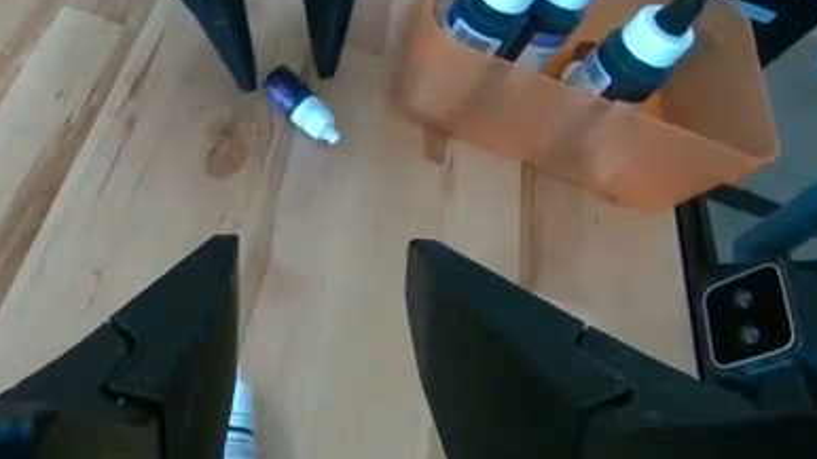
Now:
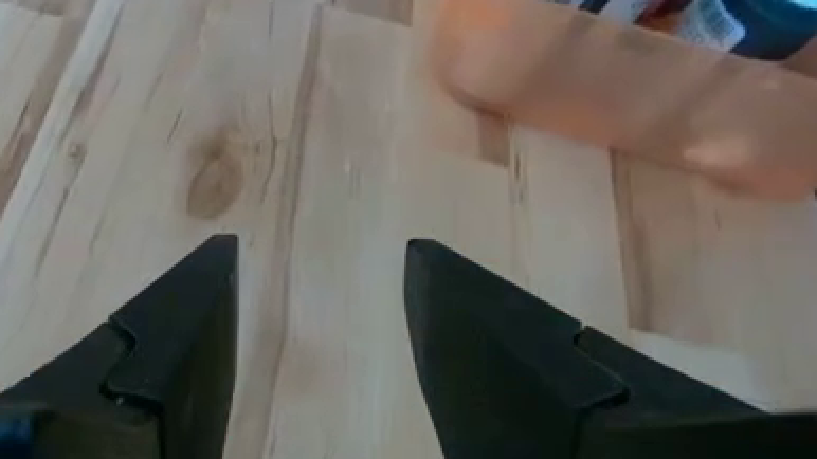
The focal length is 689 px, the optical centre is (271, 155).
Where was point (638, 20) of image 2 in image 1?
[544, 68]
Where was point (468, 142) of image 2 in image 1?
[416, 147]
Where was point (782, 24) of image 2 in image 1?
[636, 77]
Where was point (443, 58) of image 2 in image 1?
[402, 82]
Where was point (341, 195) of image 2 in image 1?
[317, 173]
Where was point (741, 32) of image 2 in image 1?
[609, 81]
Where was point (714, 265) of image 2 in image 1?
[588, 252]
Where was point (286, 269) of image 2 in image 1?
[273, 218]
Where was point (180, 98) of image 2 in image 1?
[206, 92]
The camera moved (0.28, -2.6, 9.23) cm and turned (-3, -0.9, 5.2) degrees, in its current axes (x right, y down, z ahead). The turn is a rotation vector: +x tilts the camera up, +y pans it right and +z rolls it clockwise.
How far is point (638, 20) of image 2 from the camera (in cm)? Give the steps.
Same point in image 1: (544, 68)
Lens distortion: small
Without the rotation = (544, 68) rotated by (3, 0.9, -5.2) degrees = (548, 5)
Disparity in x = 548 - 638 = -90 px
Pixels from centre = 548 - 271 = 277 px
Depth = (focal length × move right - pixels from centre × move ahead) / disparity = (689 × 0.28 - 277 × 9.23) / (-90) = (192.92 - 2556.71) / (-90) = -2363.79 / (-90) = 26.3 cm
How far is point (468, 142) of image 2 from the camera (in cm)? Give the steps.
Same point in image 1: (416, 147)
Lens distortion: small
Without the rotation = (416, 147) rotated by (3, 0.9, -5.2) degrees = (425, 97)
Disparity in y = 97 - 142 = -45 px
Pixels from centre = 97 - 155 = -58 px
Depth = (focal length × move down - pixels from centre × move ahead) / disparity = (689 × (-2.6) - (-58) × 9.23) / (-45) = (-1791.4 - (-535.34)) / (-45) = -1256.06 / (-45) = 27.9 cm
